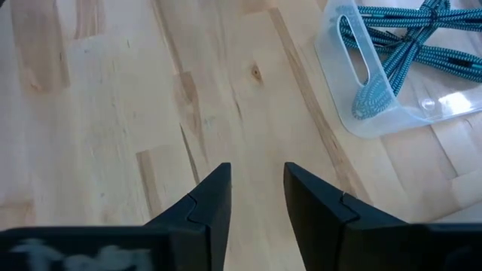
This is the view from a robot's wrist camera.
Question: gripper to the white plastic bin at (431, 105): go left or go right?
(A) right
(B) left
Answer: (A)

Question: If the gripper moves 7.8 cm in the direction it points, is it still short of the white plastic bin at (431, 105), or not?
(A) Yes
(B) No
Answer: (A)

